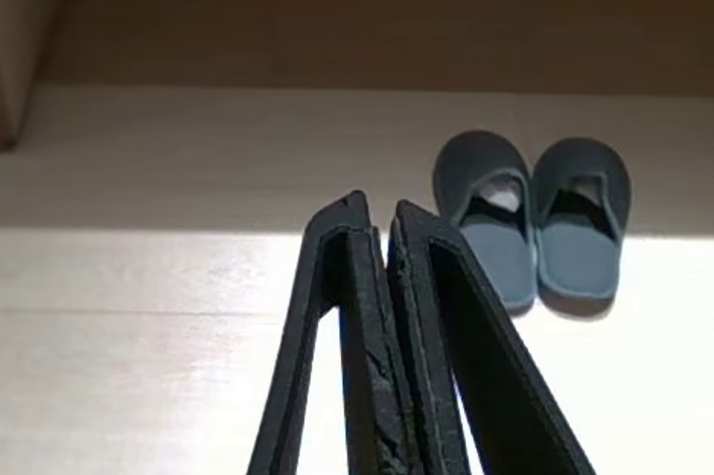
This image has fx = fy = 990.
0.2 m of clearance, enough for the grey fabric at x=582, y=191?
Yes.
